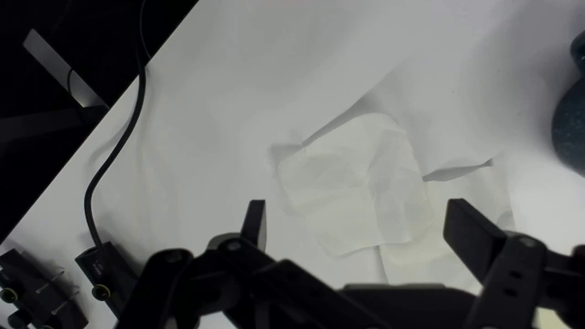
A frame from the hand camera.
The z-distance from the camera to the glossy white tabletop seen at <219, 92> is 315mm.
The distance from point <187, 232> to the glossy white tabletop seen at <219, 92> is 161mm.
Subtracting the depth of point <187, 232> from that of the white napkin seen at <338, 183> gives -54mm.
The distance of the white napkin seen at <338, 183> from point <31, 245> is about 400mm.
